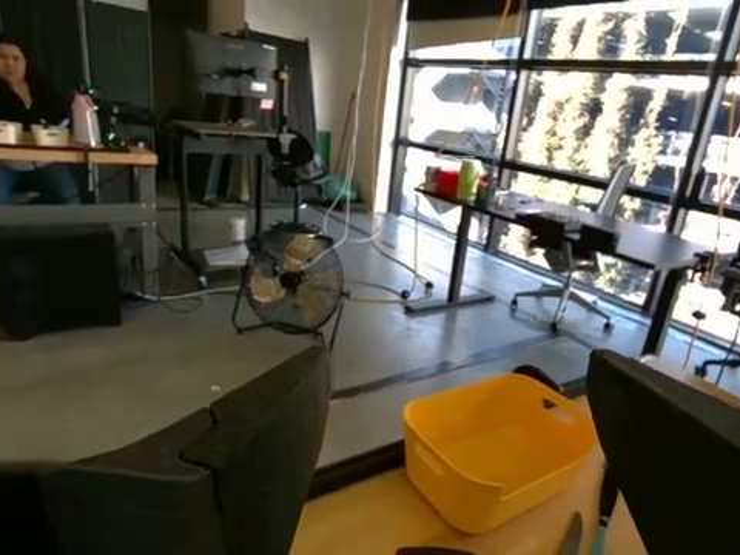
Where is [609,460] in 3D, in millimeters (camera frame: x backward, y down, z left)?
(-92, 35, -47)

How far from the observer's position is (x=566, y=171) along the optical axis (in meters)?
3.80

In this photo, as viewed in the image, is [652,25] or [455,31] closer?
[652,25]

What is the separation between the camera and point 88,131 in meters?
2.60

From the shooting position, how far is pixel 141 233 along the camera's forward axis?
2803 millimetres

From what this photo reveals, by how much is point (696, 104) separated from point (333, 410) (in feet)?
9.52

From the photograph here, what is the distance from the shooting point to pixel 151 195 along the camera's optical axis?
2.80 meters

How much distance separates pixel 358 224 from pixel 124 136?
2.38 meters

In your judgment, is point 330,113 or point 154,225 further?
point 330,113

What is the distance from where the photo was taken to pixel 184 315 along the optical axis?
2776 millimetres

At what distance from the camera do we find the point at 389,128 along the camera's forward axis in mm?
5136

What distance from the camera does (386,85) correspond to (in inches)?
196.07

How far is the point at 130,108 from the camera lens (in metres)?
2.95

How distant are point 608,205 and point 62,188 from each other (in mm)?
3085

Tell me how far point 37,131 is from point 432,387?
2281 millimetres

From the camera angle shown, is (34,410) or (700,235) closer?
(34,410)

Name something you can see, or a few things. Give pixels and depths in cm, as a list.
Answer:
- yellow-orange bin [500, 447]: 60.7 cm

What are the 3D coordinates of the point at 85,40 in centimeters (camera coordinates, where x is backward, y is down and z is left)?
(-406.8, -184.3, 220.3)
